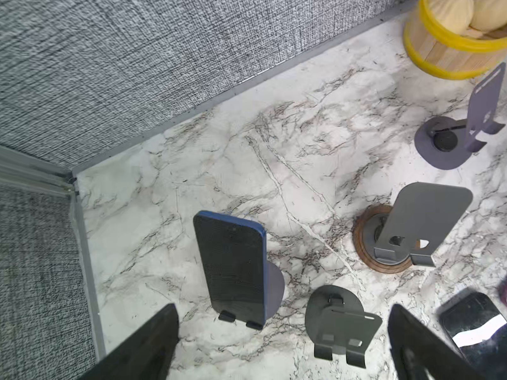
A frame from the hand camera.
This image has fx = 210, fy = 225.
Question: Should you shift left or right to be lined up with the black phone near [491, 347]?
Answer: I'm going with right.

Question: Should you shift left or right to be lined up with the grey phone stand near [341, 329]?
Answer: I'm going with right.

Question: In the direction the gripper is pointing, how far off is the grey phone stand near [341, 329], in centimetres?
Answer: Around 7.5 centimetres to go.

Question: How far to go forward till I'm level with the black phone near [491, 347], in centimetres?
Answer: Looks like 9.7 centimetres.

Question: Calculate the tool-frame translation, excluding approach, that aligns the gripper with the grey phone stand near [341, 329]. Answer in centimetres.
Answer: You'd move 6.4 centimetres right and 12.9 centimetres down.

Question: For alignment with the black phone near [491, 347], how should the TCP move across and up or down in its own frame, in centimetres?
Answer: It's 27.2 centimetres right and 20.0 centimetres down.

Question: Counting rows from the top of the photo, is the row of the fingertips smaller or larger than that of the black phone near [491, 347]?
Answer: The row number is smaller for the fingertips.

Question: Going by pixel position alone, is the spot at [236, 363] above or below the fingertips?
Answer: The spot at [236, 363] appears below the fingertips in the image.

